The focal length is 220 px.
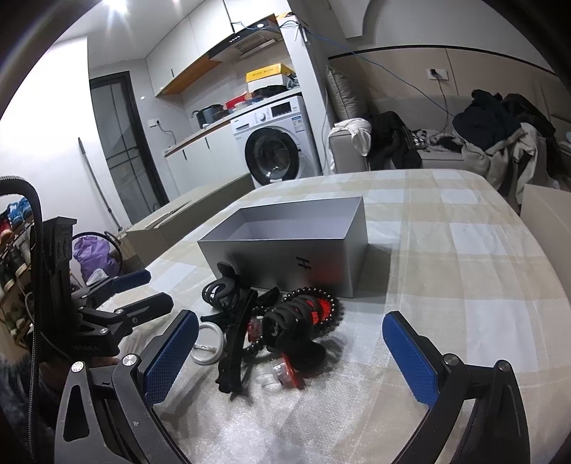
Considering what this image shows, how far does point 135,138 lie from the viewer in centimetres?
175.8

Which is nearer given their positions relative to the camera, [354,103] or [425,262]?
[425,262]

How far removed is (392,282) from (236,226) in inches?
8.90

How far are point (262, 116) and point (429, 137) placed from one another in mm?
1106

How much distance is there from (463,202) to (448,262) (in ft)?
0.587

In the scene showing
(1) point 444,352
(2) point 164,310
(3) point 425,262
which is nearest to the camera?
(1) point 444,352

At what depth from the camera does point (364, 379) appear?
0.418 ft

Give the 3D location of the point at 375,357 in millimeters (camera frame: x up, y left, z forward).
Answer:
(-80, -62, 140)

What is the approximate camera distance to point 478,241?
200 mm

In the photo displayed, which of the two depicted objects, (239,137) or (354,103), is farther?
(239,137)

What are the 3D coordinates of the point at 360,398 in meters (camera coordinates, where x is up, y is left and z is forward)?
(-0.099, -0.045, 0.116)

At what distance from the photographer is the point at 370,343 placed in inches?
5.99

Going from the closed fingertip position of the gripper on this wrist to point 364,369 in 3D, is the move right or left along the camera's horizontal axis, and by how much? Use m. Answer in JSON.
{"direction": "right", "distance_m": 0.051}

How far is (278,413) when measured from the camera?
0.120 meters

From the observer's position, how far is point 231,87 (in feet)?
5.993

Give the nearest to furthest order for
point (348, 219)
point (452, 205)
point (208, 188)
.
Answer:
point (348, 219)
point (452, 205)
point (208, 188)

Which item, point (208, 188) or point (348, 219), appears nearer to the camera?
point (348, 219)

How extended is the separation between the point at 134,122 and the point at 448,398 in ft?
9.301

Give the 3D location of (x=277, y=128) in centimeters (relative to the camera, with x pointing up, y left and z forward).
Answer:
(80.2, 9.6, 131.6)

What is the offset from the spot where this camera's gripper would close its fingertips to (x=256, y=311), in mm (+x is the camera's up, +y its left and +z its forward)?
(-21, 33, 65)

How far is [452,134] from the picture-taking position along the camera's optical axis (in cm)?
92.5

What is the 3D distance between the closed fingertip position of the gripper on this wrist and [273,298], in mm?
97

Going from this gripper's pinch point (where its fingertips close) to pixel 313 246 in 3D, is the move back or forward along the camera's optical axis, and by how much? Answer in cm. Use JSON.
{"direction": "forward", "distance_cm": 5.7}

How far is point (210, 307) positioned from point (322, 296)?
134 mm

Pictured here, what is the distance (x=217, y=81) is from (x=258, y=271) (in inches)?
102.20

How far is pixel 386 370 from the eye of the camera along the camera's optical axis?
0.128 metres

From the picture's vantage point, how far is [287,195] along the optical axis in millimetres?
543
